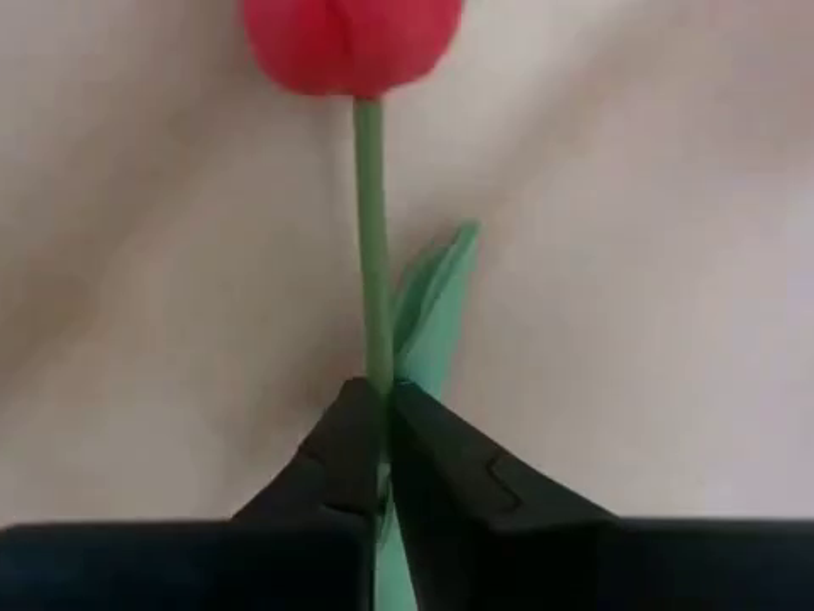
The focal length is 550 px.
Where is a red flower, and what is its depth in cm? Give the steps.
Pixel: (353, 48)
Endpoints: (253, 49), (445, 49)
Size in pixels = 445 − 253 = 192 px
Actual size ≈ 3.0 cm
Distance = focal length × actual size ÷ size in pixels = 550 × 3.0 ÷ 192 = 8.6 cm
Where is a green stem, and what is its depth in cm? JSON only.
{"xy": [368, 107], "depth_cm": 9.4}
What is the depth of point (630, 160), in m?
0.109
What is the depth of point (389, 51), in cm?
8.3
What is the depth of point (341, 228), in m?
0.101
